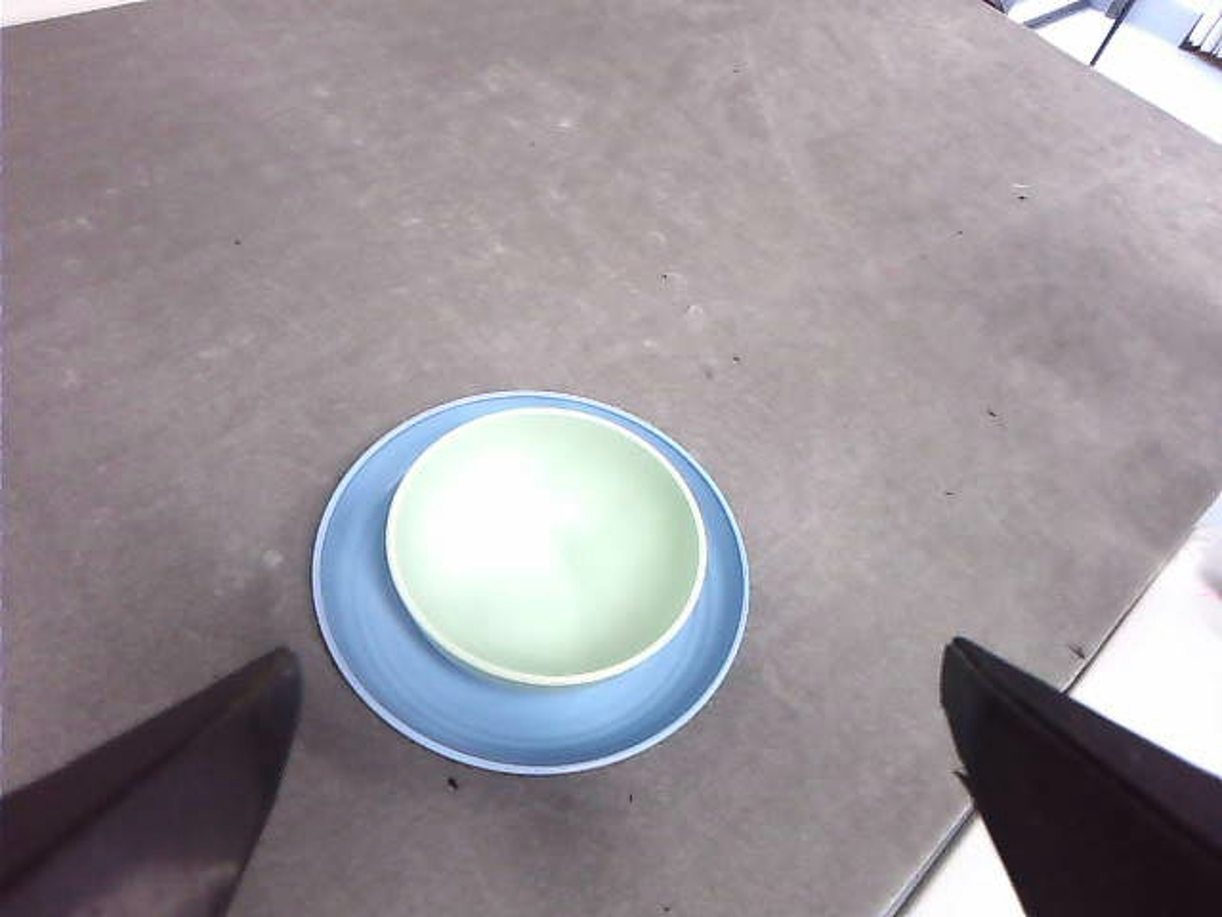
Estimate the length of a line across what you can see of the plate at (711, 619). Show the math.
Actual size ≈ 20.4 cm
Edge pixels: (312, 583), (749, 583)
Size in pixels = 749 - 312 = 437 px
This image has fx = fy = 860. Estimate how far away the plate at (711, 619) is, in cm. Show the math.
Depth = focal length * actual size / size in pixels = 860 * 20.4 / 437 = 40.1 cm
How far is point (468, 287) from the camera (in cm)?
53.9
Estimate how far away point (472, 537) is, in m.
0.436
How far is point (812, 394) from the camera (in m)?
0.532
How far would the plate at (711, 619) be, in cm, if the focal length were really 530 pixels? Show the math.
Depth = focal length * actual size / size in pixels = 530 * 20.4 / 437 = 24.7 cm
